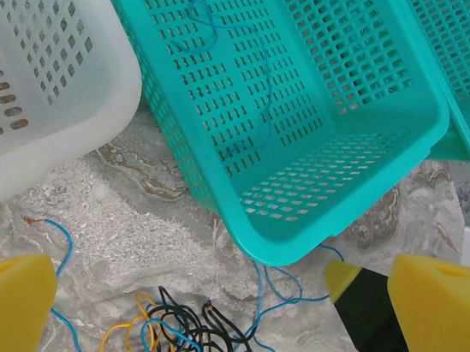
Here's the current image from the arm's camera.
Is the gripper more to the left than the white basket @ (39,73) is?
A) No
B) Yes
A)
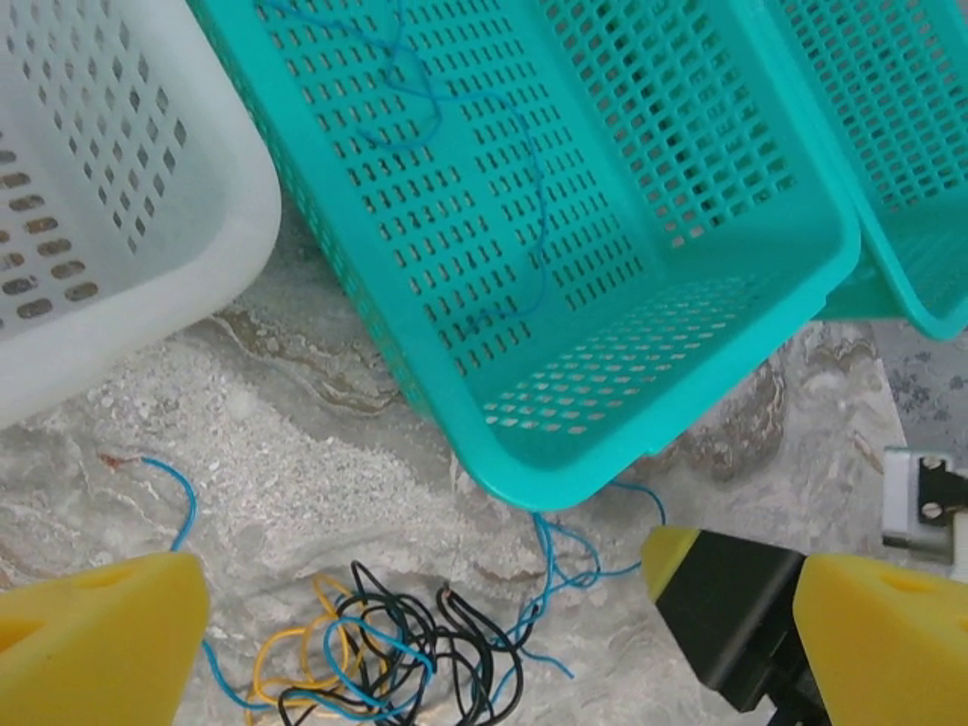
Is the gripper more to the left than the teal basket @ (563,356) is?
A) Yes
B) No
A)
